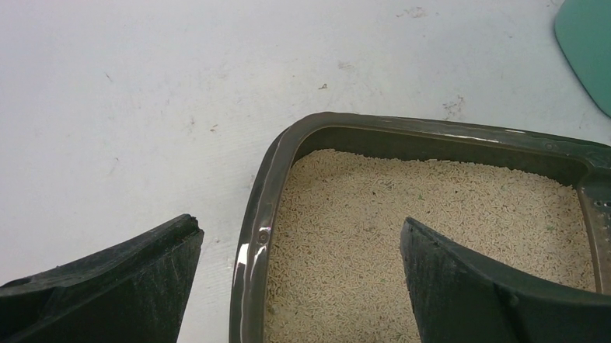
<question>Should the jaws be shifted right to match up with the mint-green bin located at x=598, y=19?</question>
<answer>yes</answer>
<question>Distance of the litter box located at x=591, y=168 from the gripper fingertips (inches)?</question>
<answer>10.7 inches</answer>
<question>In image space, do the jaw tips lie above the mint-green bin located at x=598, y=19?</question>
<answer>no</answer>
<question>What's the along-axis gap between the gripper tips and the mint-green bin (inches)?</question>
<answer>10.5 inches</answer>
